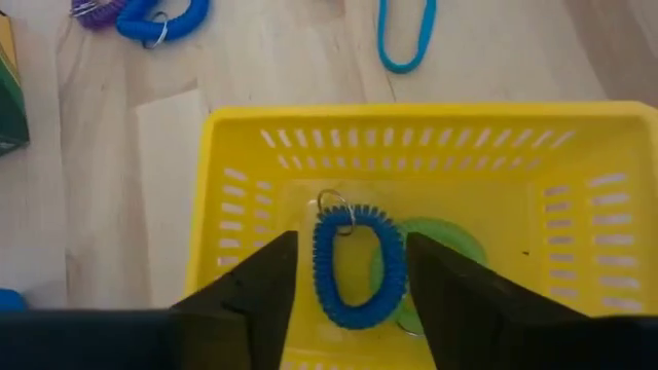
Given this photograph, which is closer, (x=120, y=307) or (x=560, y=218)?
(x=560, y=218)

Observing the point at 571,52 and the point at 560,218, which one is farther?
the point at 571,52

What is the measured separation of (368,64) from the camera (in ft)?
0.591

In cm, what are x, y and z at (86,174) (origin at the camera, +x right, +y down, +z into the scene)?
(-14.2, -0.7, 19.5)

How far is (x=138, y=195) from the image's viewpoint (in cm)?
18.7

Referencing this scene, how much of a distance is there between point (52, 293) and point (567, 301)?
0.259 meters

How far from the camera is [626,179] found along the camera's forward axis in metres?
0.108

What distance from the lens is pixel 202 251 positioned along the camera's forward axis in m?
0.117

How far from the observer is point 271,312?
0.241 feet

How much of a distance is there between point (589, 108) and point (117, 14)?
0.251 m

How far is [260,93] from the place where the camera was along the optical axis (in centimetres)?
18.7

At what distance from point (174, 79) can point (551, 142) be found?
0.195 meters

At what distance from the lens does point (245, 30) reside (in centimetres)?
19.5

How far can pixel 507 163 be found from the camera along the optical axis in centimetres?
14.2

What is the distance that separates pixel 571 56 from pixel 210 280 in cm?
19.8

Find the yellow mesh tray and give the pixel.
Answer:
[412, 117]

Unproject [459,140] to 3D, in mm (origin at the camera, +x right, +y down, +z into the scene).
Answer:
(50, -18, 126)

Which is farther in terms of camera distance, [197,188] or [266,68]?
[266,68]
